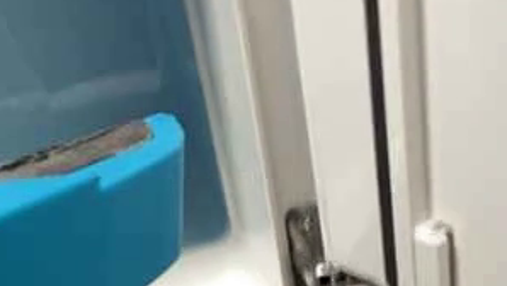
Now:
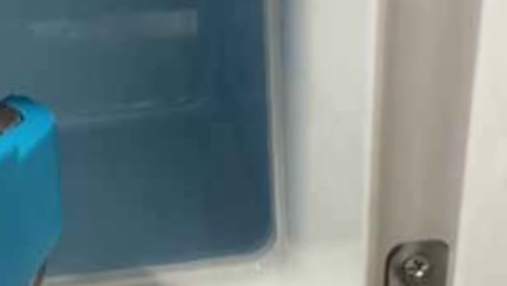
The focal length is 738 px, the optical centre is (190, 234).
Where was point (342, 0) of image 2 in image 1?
[239, 76]
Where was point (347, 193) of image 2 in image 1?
[260, 185]
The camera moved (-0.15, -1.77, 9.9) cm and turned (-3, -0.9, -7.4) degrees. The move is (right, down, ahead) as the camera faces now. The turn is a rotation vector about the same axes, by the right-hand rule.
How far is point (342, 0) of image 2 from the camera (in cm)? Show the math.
In image 1: (239, 76)
Lens distortion: small
Corrected for the turn = (239, 76) rotated by (3, 0.9, 7.4) degrees = (274, 43)
Parallax in x = 274 - 342 = -68 px
Pixels from centre = 274 - 190 = 84 px
Depth = (focal length * move right - pixels from centre * move ahead) / parallax = (738 * (-0.15) - 84 * 9.9) / (-68) = (-110.7 - 831.6) / (-68) = -942.3 / (-68) = 13.9 cm
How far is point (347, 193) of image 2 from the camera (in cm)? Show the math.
In image 1: (260, 185)
Lens distortion: small
Corrected for the turn = (260, 185) rotated by (3, 0.9, 7.4) degrees = (280, 156)
Parallax in x = 280 - 347 = -67 px
Pixels from centre = 280 - 190 = 90 px
Depth = (focal length * move right - pixels from centre * move ahead) / parallax = (738 * (-0.15) - 90 * 9.9) / (-67) = (-110.7 - 891) / (-67) = -1001.7 / (-67) = 15.0 cm
